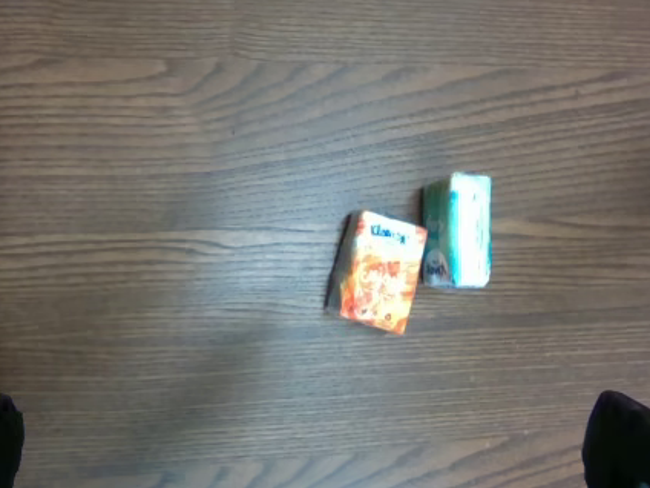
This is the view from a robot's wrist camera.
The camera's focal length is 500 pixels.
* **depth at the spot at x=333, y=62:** 37 centimeters
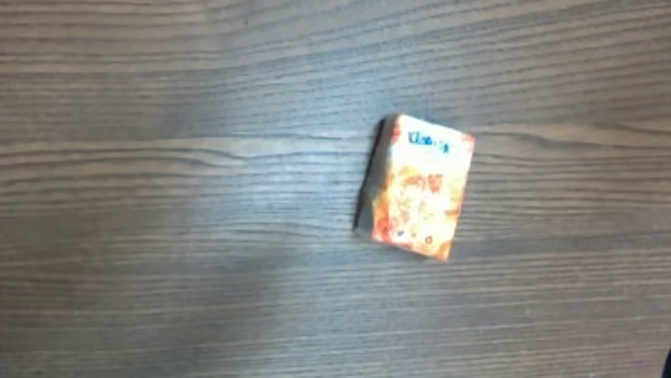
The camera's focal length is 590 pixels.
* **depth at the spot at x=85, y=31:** 33 centimeters
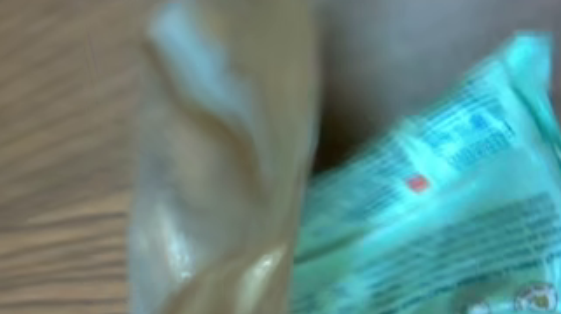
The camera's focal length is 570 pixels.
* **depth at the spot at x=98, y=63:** 22 centimeters
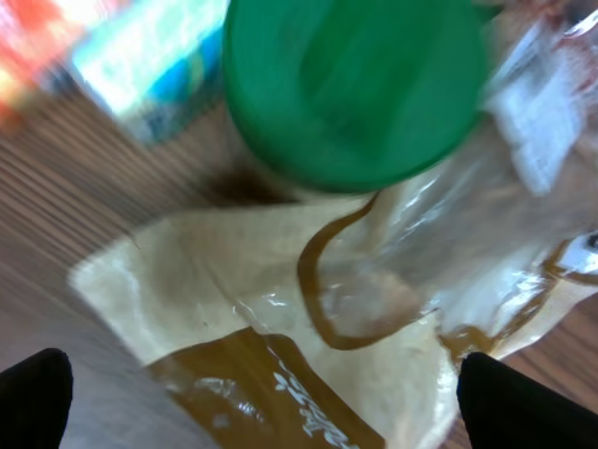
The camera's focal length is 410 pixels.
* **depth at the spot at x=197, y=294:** 13 centimeters
